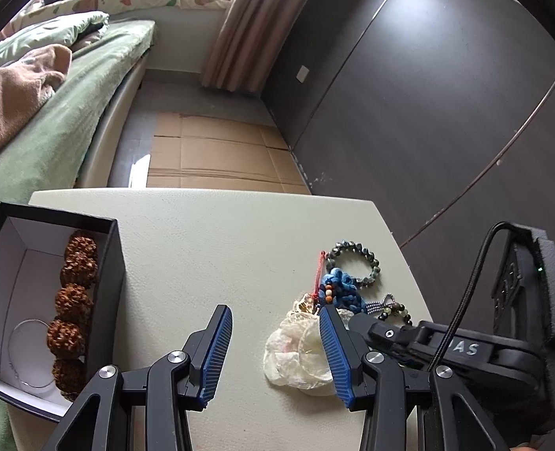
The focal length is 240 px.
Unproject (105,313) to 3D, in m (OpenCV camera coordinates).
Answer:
(-0.097, 0.047, 0.104)

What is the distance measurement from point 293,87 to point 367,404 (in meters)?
1.422

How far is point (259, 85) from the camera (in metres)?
1.452

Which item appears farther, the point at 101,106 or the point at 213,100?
the point at 213,100

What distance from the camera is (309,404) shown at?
14.7 centimetres

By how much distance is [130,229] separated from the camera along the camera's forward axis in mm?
178

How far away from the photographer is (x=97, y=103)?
35.4 cm

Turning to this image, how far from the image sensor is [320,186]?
1024mm

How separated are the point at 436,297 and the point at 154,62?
1.840 metres

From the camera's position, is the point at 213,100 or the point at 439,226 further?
the point at 213,100

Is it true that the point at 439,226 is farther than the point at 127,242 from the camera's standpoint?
Yes

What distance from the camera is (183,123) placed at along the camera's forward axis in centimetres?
105.8

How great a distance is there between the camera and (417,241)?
2.027 feet

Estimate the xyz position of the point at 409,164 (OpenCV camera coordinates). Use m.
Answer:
(0.398, -0.193, 0.643)

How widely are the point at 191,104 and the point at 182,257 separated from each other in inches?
51.35

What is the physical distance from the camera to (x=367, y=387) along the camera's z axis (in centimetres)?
6.1

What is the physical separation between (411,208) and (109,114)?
0.916 meters

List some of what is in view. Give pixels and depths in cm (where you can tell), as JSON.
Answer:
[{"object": "black box", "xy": [111, 273], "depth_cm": 11.5}, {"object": "brown rudraksha bead bracelet", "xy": [73, 301]}, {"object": "white mesh pouch", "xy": [300, 356]}, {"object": "thin clear bangle", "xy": [24, 352]}, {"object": "dark wardrobe wall", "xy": [430, 112], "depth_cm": 55.9}]
